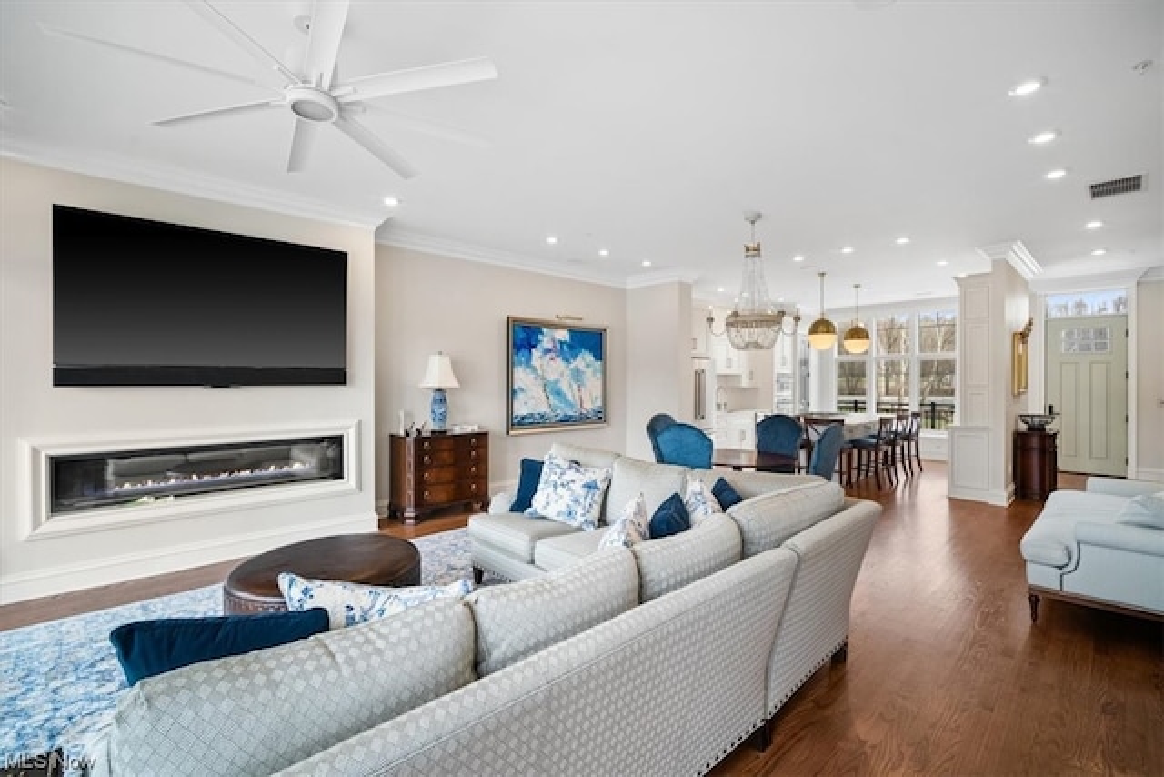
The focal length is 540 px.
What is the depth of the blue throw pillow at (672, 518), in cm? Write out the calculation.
Edges: (674, 493), (674, 535)
Physical span ≈ 18.1 cm
Span in pixels = 535 − 493 = 42 px
Depth = focal length × physical span / span in pixels = 540 × 18.1 / 42 = 232.7 cm
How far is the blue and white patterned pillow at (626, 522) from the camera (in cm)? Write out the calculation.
Edges: (643, 497), (600, 550)
Physical span ≈ 29.0 cm
Span in pixels = √((643 − 600)² + (550 − 497)²) = 68 px
Depth = focal length × physical span / span in pixels = 540 × 29.0 / 68 = 230.3 cm
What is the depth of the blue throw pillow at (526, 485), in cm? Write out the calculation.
Edges: (532, 458), (520, 513)
Physical span ≈ 39.0 cm
Span in pixels = √((532 − 520)² + (513 − 458)²) = 56 px
Depth = focal length × physical span / span in pixels = 540 × 39.0 / 56 = 376.1 cm
